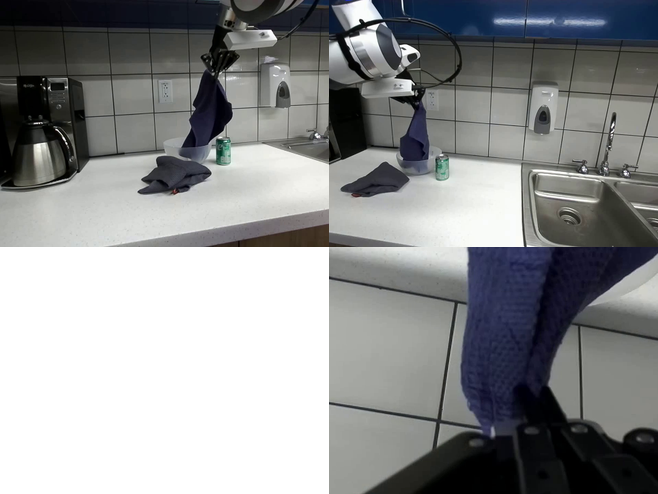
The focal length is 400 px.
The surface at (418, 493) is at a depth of 3.8 inches.
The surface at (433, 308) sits 24.6 inches from the camera.
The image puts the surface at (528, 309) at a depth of 5.5 inches.
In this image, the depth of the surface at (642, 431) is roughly 5.1 inches.
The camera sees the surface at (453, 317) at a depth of 24.7 inches.
